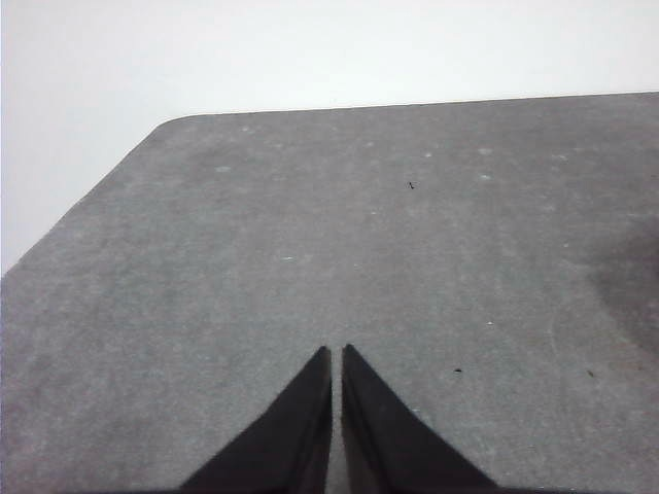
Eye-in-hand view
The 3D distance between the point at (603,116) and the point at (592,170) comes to eighteen centimetres.
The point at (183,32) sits sixty-five centimetres from the camera.
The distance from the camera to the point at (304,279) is thirty-five centimetres.
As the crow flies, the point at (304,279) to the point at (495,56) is fifty centimetres.
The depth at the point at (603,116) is sixty-one centimetres.
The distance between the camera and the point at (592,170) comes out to forty-eight centimetres.
